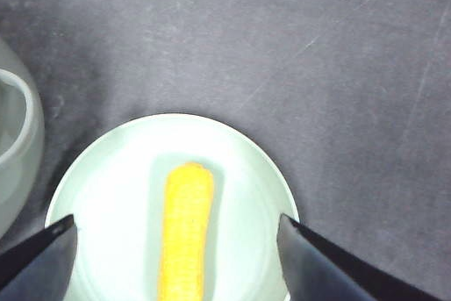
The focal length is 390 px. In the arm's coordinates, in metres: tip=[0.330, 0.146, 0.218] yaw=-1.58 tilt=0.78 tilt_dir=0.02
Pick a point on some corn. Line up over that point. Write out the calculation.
Corn: pixel (185, 254)
Spot straight below the gripper: (182, 273)
Error right in the image: about 0.002 m
Error up in the image: about 0.013 m
Image right, in the arm's axes = (cos(yaw), sin(yaw)) = (cos(-1.58), sin(-1.58)) = (-0.009, -1.000)
Image up, in the arm's axes = (-sin(yaw), cos(yaw)) = (1.000, -0.009)
Move = error right * image right + error up * image up = 0.002 * (-0.009, -1.000) + 0.013 * (1.000, -0.009) = (0.013, -0.002) m
Goal = tip + move = (0.330, 0.146) + (0.013, -0.002) = (0.343, 0.144) m
Length of the move = sqrt(0.013^2 + (-0.002)^2) = 0.013 m
Lined up before the move (within 0.02 m)? 0.013 < 0.02, so yes
